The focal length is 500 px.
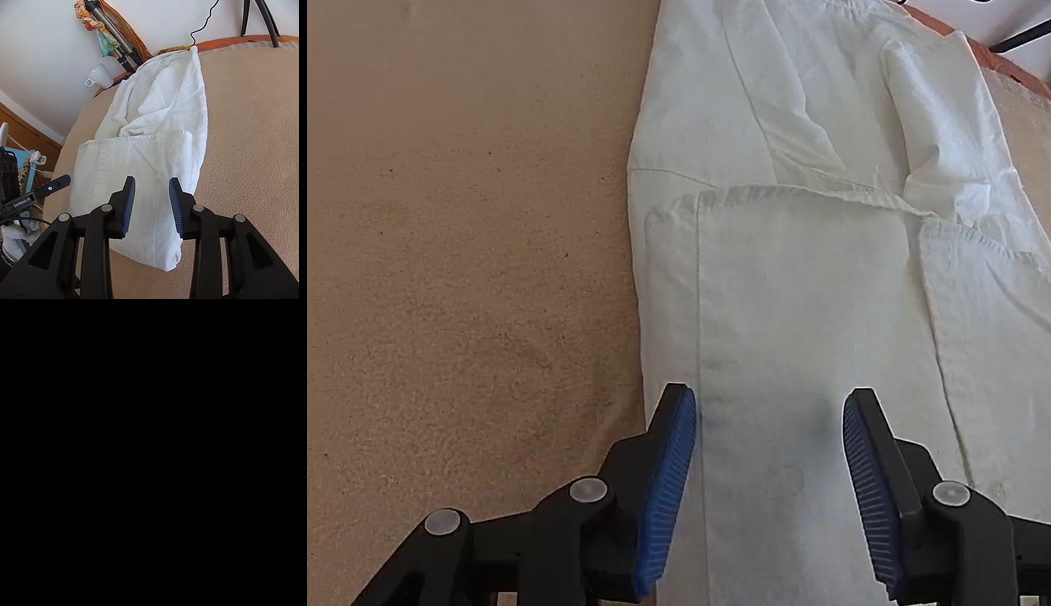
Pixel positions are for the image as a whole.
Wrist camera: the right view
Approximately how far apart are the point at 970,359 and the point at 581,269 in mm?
152

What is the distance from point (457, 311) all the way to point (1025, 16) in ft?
1.977

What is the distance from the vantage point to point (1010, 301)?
0.183 meters

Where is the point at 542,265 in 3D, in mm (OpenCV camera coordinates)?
(-51, -13, 179)

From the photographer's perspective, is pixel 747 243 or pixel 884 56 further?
pixel 884 56

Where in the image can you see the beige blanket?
[379, 274]

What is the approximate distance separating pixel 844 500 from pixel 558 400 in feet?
0.310

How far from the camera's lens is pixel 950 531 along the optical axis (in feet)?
0.217

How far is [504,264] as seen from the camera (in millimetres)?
176

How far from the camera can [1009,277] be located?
0.190 metres

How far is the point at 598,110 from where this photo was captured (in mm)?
220

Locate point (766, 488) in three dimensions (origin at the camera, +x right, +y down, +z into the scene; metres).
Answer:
(0.023, 0.051, 0.129)

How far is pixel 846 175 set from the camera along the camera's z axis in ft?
0.724

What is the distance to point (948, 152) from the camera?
22.9cm

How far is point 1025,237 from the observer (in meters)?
0.238

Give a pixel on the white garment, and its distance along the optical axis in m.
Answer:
(823, 225), 0.167 m

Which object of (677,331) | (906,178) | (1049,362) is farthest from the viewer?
(906,178)

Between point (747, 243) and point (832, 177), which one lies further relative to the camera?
point (832, 177)

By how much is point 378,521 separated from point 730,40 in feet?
0.893
